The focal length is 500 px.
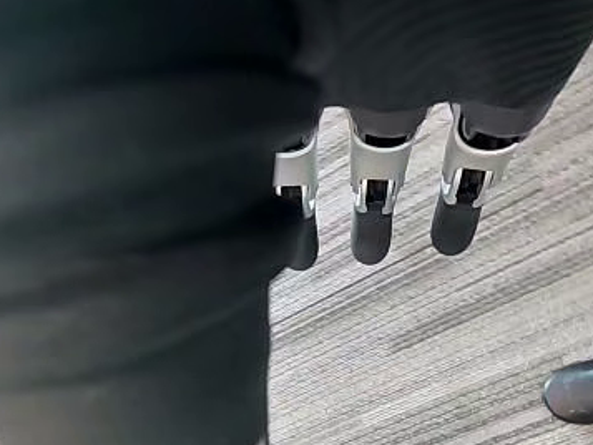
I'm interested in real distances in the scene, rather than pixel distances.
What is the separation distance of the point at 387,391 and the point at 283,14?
0.597m

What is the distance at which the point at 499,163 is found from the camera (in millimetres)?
152

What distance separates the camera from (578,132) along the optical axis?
1.876 ft

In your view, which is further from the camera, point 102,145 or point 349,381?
point 349,381

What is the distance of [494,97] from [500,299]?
517 millimetres

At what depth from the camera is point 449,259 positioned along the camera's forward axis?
23.70 inches

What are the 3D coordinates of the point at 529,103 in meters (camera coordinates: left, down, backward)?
(-0.048, -0.024, -0.105)

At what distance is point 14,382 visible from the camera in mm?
59

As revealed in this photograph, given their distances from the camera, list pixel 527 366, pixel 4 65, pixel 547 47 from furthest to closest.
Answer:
pixel 527 366, pixel 547 47, pixel 4 65

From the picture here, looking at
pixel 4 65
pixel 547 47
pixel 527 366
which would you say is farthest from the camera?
pixel 527 366

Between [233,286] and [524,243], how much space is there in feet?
1.882

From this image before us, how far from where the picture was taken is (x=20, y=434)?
6.2 cm

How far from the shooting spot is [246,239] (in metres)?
0.063

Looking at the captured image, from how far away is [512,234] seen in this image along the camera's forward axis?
57.6 cm

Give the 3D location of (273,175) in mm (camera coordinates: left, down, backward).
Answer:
(3, -6, -69)

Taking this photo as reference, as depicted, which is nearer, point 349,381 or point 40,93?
point 40,93

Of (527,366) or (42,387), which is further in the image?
(527,366)

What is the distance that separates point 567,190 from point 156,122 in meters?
0.603

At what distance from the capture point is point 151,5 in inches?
1.93

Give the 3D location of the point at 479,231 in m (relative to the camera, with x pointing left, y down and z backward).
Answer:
(-0.221, 0.011, -0.594)

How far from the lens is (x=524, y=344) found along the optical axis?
21.09 inches
